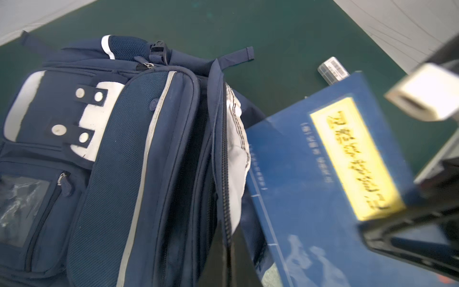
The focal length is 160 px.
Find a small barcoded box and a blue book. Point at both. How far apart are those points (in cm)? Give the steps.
Small barcoded box: pixel (333, 69), depth ~ 34.6 cm
Blue book: pixel (323, 174), depth ~ 13.5 cm
Gap across the image ~ 22.3 cm
Depth gap = 34.6 - 13.5 = 21.1 cm
Straight-line distance = sqrt(gap across the image**2 + depth gap**2) = sqrt(22.3**2 + 21.1**2) = 30.7 cm
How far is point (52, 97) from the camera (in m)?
0.218
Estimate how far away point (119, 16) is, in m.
0.355
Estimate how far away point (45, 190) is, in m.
0.197
